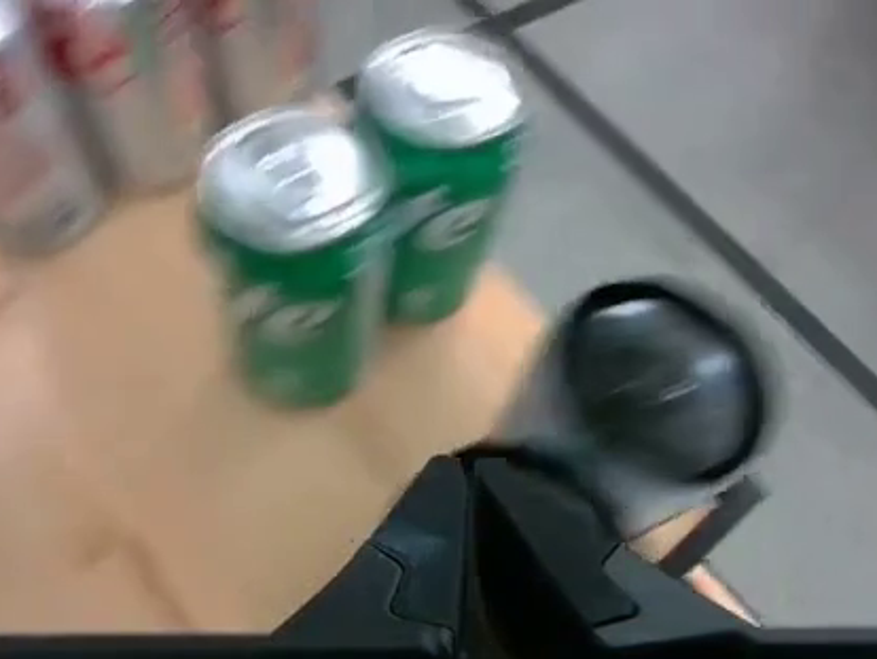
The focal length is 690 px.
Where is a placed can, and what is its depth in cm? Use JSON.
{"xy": [117, 41], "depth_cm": 26.7}
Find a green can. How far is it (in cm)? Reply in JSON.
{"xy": [443, 119], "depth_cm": 23.2}
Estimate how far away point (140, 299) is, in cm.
32.7
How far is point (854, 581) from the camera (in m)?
1.328
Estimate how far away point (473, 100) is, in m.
0.238
